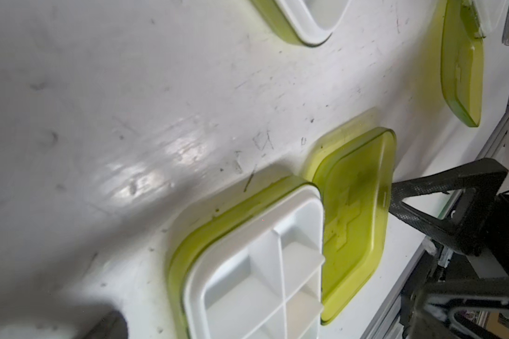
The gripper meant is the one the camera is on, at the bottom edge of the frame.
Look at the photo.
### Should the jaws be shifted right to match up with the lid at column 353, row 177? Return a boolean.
True

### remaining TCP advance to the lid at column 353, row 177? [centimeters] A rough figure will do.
Looks like 8 centimeters.

